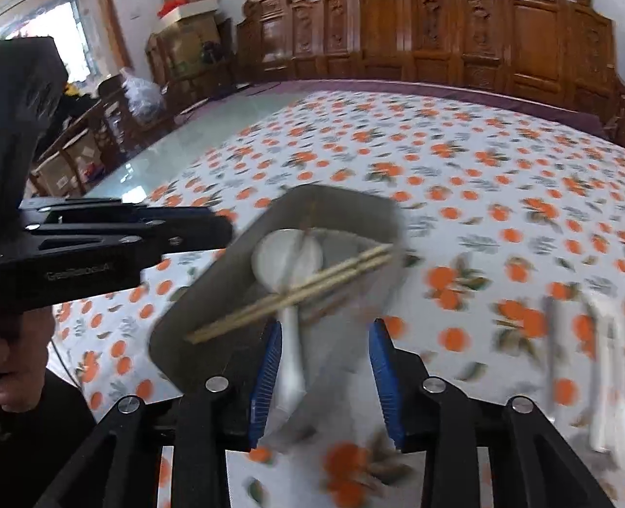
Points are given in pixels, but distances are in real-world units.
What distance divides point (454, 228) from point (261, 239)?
18.8 centimetres

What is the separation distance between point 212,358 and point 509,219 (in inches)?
12.59

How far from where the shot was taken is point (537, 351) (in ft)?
0.55

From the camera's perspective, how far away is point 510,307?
0.658 feet

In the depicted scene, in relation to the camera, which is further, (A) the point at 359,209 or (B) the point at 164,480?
(A) the point at 359,209

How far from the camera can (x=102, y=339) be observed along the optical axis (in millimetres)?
264

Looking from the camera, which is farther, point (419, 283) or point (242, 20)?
point (242, 20)

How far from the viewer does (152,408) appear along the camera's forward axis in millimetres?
65

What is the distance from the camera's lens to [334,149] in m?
0.45

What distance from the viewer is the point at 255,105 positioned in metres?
0.79

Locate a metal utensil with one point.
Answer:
[551,340]

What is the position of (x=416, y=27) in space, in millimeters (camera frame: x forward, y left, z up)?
(977, -442, 991)

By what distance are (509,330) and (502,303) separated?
25 mm

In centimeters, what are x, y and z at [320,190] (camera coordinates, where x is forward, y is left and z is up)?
(27.8, -0.8, 6.0)

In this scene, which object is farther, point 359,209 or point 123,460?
point 359,209

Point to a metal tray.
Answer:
(210,296)

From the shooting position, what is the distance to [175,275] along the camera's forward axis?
0.31m

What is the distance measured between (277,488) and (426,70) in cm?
140.8

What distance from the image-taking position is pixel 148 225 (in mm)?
119
